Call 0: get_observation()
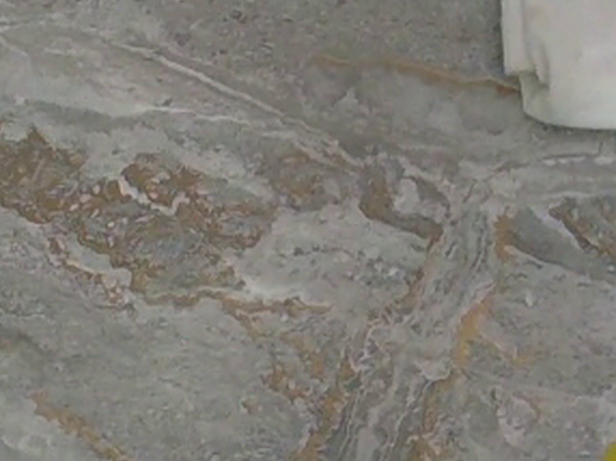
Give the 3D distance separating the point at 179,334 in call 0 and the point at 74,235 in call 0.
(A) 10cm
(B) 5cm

B

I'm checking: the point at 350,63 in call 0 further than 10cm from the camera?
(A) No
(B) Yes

B

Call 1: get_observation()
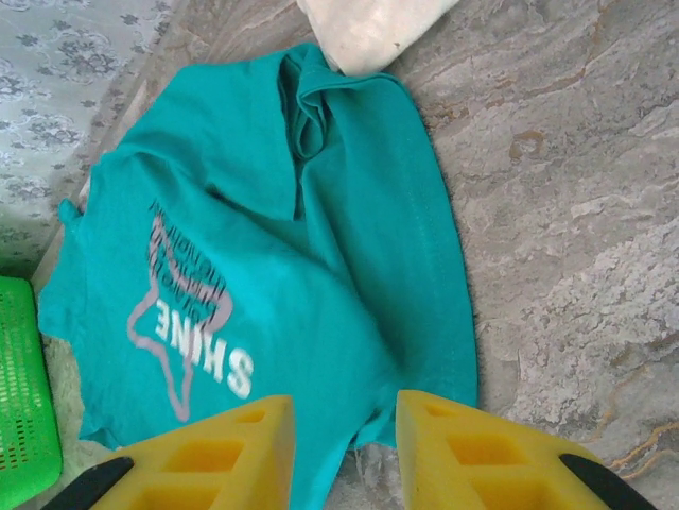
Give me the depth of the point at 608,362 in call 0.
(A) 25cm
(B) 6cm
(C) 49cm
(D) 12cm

A

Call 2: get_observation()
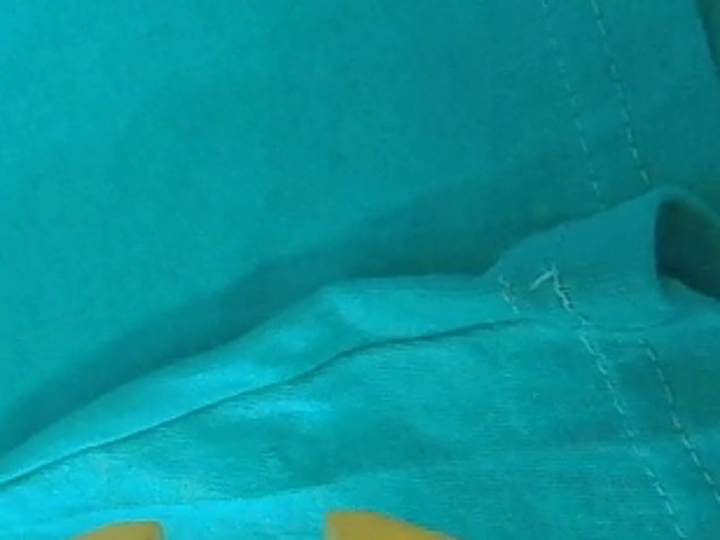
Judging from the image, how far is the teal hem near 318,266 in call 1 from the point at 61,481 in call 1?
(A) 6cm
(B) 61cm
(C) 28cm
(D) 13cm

B

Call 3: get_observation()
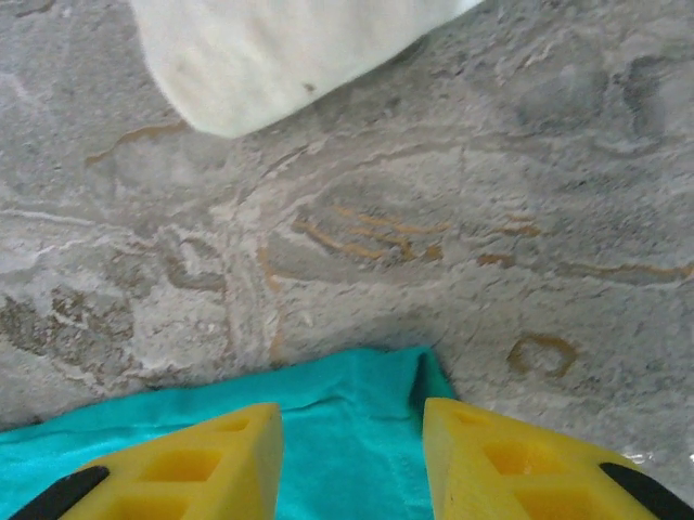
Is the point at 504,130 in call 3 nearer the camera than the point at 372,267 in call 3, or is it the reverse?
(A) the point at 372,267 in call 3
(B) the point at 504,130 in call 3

B

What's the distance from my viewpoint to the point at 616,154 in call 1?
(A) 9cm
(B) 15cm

B

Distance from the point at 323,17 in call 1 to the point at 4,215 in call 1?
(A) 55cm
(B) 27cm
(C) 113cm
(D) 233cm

A

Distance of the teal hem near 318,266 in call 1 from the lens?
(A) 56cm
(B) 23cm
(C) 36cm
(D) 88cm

B

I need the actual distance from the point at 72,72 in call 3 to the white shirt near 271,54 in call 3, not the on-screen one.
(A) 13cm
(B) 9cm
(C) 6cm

B

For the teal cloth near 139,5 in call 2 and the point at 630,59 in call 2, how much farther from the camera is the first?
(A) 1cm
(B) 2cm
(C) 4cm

C

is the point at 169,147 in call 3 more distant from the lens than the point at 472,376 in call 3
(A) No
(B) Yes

B

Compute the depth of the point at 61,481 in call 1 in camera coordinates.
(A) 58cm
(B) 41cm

A

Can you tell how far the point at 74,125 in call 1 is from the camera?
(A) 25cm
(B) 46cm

B

